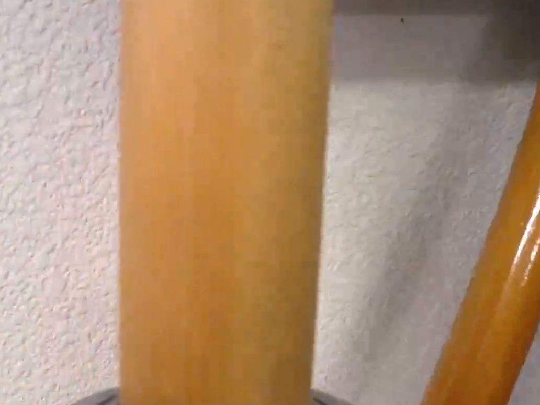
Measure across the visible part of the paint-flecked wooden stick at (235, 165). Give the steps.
Actual size ≈ 3.2 cm
Edge pixels: (120, 162), (322, 168)
Apparent size = √((322 - 120)² + (168 - 162)²) = 202 px
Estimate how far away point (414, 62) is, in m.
0.204
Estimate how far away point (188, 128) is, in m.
0.075
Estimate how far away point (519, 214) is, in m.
0.139
